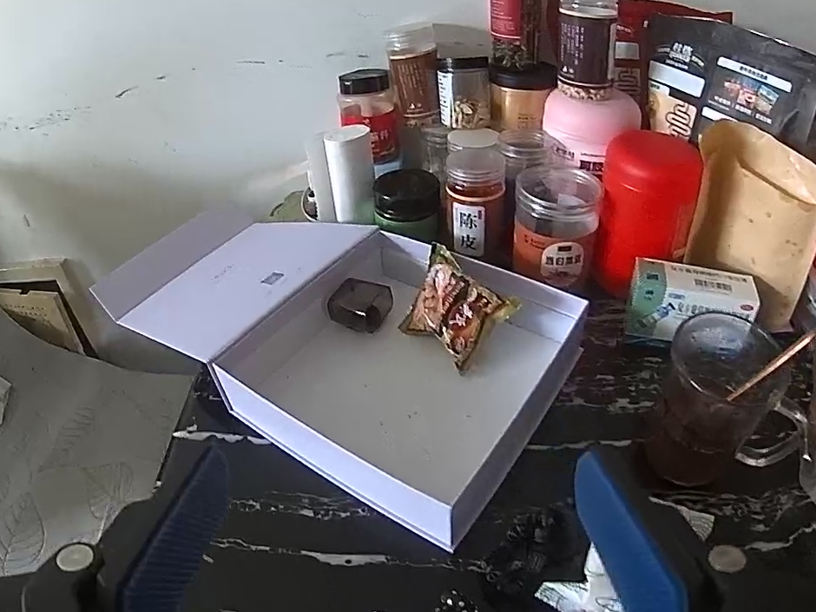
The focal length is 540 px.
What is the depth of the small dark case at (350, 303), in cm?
51.5
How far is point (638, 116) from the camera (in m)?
0.517
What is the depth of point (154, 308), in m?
0.559
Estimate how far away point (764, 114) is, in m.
0.396
